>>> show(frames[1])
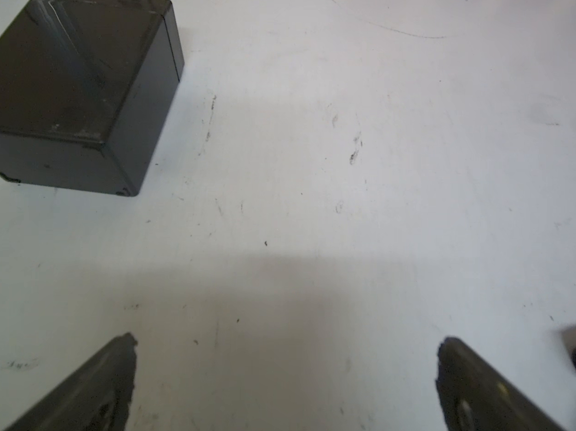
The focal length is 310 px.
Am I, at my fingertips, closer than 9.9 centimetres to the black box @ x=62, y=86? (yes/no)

no

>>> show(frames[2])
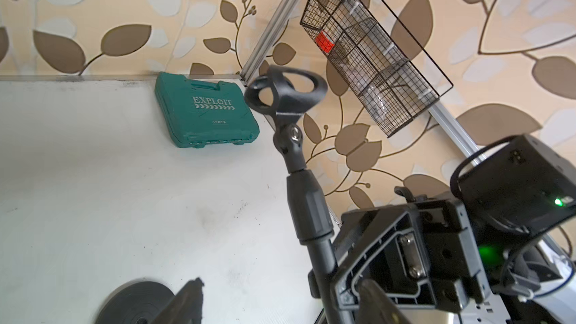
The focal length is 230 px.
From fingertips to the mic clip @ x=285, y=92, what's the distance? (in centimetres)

11.6 centimetres

